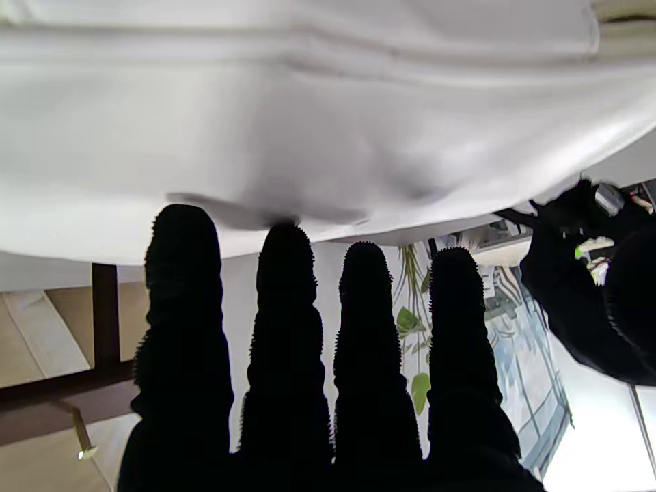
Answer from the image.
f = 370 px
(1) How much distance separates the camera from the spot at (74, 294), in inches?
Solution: 16.4
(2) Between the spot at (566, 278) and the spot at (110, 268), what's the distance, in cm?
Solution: 29.0
